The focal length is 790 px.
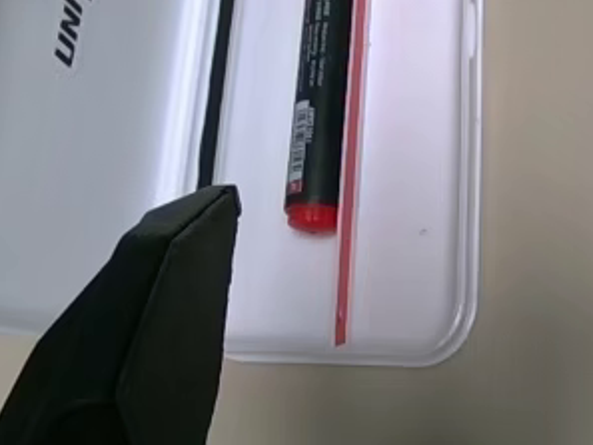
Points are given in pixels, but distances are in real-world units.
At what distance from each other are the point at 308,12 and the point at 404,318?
0.103 metres

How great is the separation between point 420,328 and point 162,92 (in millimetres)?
109

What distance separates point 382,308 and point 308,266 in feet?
0.086

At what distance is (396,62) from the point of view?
25.1 cm

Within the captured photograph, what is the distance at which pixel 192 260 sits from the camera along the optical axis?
0.109m

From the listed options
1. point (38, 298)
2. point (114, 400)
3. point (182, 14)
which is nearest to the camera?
point (114, 400)

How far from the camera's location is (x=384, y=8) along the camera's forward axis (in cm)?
25.9

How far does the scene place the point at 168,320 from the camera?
9.9cm

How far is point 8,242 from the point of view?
201 mm

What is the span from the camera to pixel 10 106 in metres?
0.204

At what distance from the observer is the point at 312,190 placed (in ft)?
0.776

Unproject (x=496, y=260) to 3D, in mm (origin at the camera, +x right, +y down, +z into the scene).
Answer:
(58, 11, 226)

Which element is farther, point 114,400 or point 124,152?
point 124,152

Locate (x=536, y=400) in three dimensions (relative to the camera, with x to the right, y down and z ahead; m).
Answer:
(0.065, 0.049, 0.212)

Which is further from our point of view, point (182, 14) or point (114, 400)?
point (182, 14)

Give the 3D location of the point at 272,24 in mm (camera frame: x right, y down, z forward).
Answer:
(-8, -67, 269)

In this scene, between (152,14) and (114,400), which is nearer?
(114,400)

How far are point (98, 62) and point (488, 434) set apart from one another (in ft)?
0.493

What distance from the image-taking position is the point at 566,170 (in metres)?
0.227

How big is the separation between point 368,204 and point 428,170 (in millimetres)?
21

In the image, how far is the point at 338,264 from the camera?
234 millimetres

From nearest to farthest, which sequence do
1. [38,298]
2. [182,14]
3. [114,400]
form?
1. [114,400]
2. [38,298]
3. [182,14]
